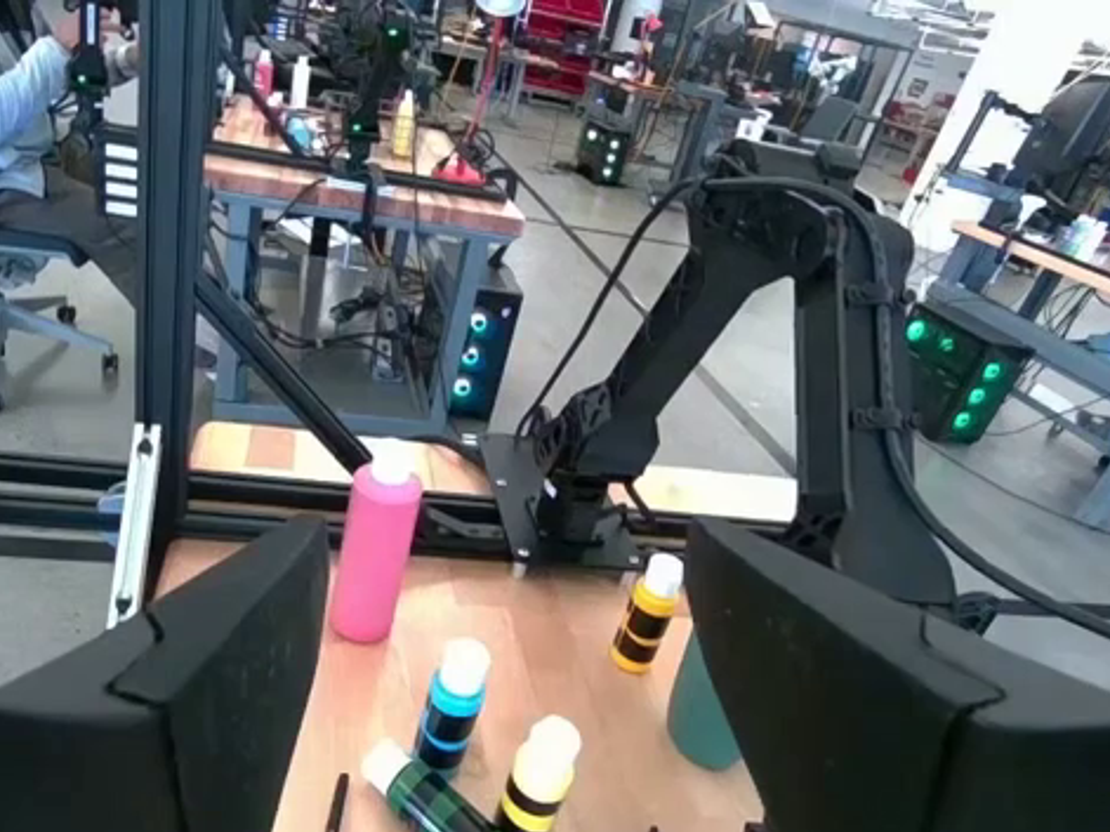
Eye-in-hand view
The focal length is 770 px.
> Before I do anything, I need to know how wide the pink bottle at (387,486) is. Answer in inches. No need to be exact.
~2 inches
